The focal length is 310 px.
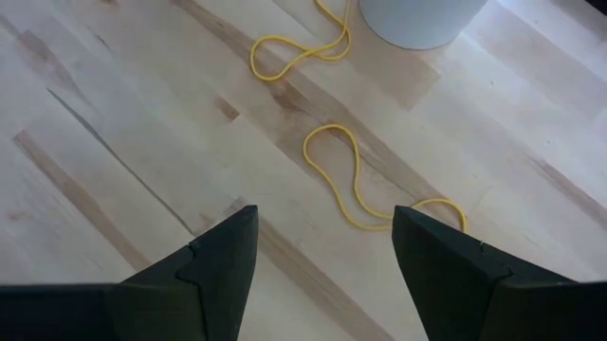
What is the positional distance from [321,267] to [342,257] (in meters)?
0.02

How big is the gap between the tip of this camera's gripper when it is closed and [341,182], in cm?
11.9

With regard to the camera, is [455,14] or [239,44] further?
[239,44]

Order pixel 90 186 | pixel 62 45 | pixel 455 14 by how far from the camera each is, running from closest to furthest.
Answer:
pixel 455 14 → pixel 90 186 → pixel 62 45

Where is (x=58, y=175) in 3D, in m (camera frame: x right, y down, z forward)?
(-0.179, 0.004, 0.224)

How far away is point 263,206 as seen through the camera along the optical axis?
0.22 metres

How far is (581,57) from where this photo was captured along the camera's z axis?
0.815ft

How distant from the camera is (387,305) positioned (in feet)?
0.69

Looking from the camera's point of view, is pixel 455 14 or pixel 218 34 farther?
pixel 218 34

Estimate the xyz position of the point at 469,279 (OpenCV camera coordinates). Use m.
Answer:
(0.036, 0.024, 0.067)

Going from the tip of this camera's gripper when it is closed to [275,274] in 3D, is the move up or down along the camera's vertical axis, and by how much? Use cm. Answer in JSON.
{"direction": "down", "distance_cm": 5.4}

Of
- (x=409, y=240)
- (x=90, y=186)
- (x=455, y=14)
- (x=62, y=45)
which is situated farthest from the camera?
(x=62, y=45)

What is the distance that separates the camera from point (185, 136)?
23.1 centimetres

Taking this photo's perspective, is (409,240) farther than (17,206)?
No

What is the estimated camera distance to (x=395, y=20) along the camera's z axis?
22.1cm

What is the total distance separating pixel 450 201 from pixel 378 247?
64mm

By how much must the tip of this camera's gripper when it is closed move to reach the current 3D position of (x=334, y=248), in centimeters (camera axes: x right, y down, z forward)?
(1.2, 3.7, 10.9)

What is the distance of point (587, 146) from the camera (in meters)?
0.23

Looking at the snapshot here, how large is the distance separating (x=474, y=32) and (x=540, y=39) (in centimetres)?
5.4

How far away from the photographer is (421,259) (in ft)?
0.28

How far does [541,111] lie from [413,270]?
0.23 meters

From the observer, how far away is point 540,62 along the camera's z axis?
247 millimetres

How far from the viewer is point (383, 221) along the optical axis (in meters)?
0.22

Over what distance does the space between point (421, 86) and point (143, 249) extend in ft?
0.79

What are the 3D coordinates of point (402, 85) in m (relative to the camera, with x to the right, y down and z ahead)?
(0.079, -0.066, 0.242)

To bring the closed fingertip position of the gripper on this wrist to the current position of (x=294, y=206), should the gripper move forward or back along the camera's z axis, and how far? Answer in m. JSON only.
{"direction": "forward", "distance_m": 0.114}

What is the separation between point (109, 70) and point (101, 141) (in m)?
0.06
